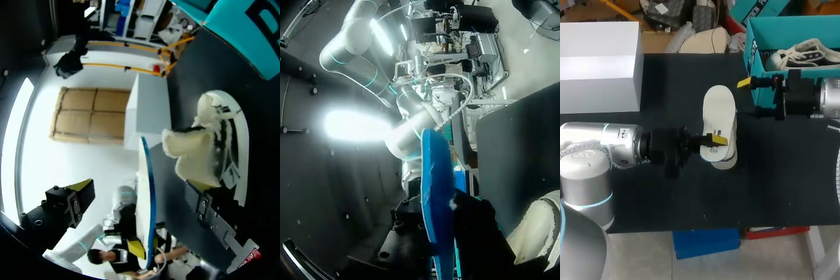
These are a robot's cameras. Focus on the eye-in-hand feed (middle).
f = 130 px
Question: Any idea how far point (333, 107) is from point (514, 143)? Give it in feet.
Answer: About 9 feet

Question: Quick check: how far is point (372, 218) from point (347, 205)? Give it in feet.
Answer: About 3 feet

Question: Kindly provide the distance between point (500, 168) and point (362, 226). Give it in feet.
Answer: About 11 feet

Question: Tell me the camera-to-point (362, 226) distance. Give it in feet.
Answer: About 8 feet

